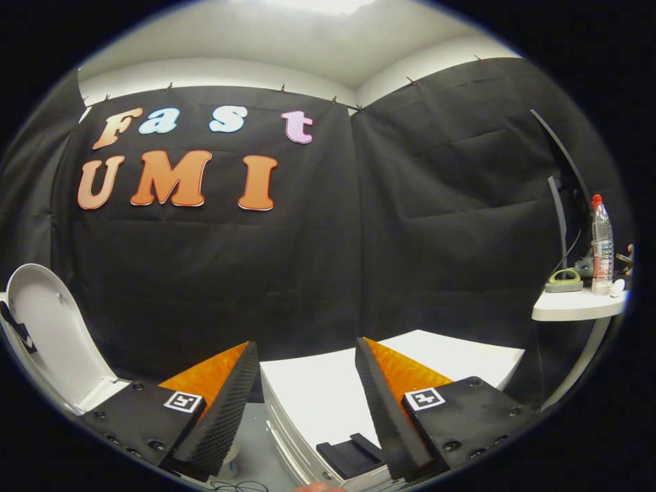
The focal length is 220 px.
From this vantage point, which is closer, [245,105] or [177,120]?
[177,120]

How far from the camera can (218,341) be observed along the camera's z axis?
91.2cm

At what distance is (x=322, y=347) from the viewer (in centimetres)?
111.0

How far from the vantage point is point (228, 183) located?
988mm

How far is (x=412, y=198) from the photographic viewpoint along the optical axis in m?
1.08

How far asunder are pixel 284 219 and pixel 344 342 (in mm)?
855

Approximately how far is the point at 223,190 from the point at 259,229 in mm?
299

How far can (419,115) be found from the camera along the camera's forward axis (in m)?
1.01

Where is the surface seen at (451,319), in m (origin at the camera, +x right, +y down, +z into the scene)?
(0.582, 0.382, 0.849)

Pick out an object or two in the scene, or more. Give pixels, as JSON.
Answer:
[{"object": "white box", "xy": [329, 389]}, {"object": "toilet lid", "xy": [52, 335]}, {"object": "bottle", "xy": [601, 246]}, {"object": "worktop", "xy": [575, 304]}]

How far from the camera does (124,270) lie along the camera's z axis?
751 mm

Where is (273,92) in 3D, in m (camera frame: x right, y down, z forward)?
(-0.345, -1.249, 1.139)

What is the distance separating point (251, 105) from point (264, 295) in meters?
1.33

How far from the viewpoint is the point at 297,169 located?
1142 millimetres

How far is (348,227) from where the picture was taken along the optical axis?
1227mm

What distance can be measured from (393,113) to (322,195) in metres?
0.89

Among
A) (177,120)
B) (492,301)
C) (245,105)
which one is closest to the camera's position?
(492,301)

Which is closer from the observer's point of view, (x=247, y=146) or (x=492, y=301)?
(x=492, y=301)
